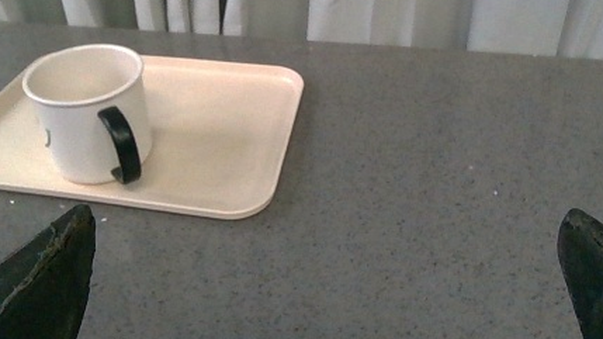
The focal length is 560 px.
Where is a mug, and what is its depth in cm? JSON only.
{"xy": [107, 101], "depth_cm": 41.8}
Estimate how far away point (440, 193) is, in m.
0.453
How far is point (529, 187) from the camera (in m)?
0.457
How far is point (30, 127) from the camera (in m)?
0.536
